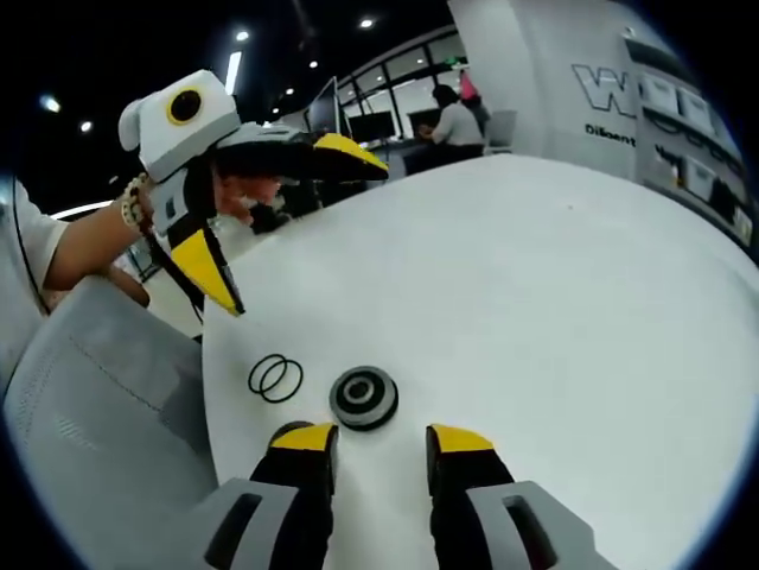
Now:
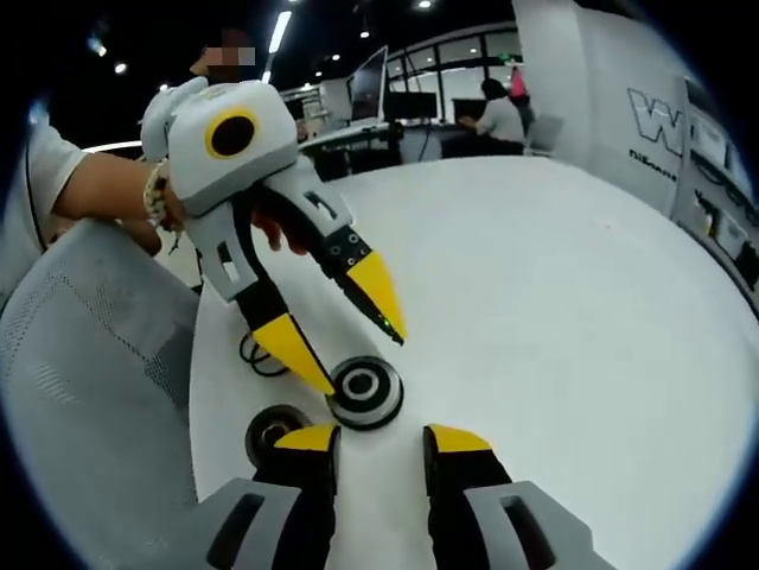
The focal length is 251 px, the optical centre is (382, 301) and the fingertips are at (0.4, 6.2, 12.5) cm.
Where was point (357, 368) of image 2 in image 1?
[355, 377]
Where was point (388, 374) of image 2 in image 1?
[383, 380]
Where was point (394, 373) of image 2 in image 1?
[388, 378]
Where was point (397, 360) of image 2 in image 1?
[390, 366]
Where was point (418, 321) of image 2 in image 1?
[405, 328]
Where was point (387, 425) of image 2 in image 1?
[384, 425]
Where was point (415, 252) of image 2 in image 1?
[391, 267]
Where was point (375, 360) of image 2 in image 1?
[371, 369]
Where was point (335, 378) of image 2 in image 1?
[336, 388]
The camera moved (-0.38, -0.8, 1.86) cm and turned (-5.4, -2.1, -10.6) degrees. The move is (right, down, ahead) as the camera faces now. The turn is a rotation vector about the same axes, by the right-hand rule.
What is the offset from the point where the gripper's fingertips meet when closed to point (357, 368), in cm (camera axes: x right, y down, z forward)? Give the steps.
In image 1: (355, 377)
Lens distortion: small
Without the rotation = (355, 377) rotated by (5.4, 2.1, 10.6) degrees = (354, 346)
Shift in y = 346 - 368 = -22 px
Pixels from centre = 346 - 301 = 45 px
Depth = (focal length * move down - pixels from centre * move ahead) / shift = (251 * (-0.8) - 45 * 1.86) / (-22) = (-200.8 - 83.7) / (-22) = -284.5 / (-22) = 12.9 cm
Right of the camera = (x - centre x) * depth / focal length = (357 - 382) * 12.9 / 251 = -1.3 cm
Down from the camera = (y - centre y) * depth / focal length = (368 - 301) * 12.9 / 251 = 3.4 cm
From the fingertips = (right, down, depth) - fingertips = (-1.3, 3.4, 12.9) - (0.4, 6.2, 12.5) = (-1.7, -2.8, 0.4) cm
Between the fingers? no
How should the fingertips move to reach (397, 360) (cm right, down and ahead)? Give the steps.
In image 1: (390, 366)
Lens distortion: small
Without the rotation = (390, 366) rotated by (5.4, 2.1, 10.6) degrees = (389, 343)
Shift in y = 343 - 360 = -17 px
Pixels from centre = 343 - 301 = 42 px
Depth = (focal length * move down - pixels from centre * move ahead) / shift = (251 * (-0.8) - 42 * 1.86) / (-17) = (-200.8 - 78.12) / (-17) = -278.92 / (-17) = 16.4 cm
Right of the camera = (x - centre x) * depth / focal length = (397 - 382) * 16.4 / 251 = 1.0 cm
Down from the camera = (y - centre y) * depth / focal length = (360 - 301) * 16.4 / 251 = 3.9 cm
From the fingertips = (right, down, depth) - fingertips = (1.0, 3.9, 16.4) - (0.4, 6.2, 12.5) = (0.6, -2.3, 3.9) cm
Between the fingers? no
